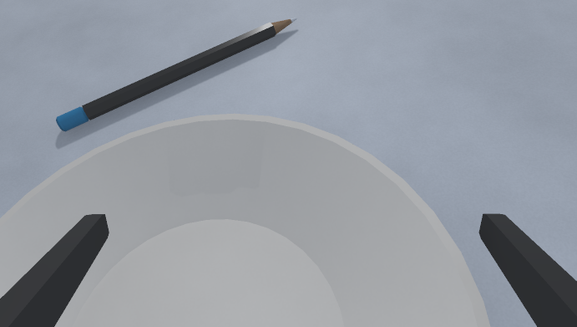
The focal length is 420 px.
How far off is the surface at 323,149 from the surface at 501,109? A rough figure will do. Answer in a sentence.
The surface at 323,149 lies at a distance from the surface at 501,109 of about 8 centimetres.
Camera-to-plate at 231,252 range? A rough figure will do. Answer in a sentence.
The camera's distance to the plate at 231,252 comes out to 14 centimetres.
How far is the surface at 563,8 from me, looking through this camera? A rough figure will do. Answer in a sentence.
The estimated depth of the surface at 563,8 from the camera is 21 centimetres.
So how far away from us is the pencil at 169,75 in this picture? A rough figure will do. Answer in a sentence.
The depth of the pencil at 169,75 is 20 centimetres.
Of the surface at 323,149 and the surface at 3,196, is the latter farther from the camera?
yes
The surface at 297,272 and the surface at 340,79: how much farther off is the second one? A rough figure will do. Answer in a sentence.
How much farther the surface at 340,79 is than the surface at 297,272 from the camera: 6 centimetres.
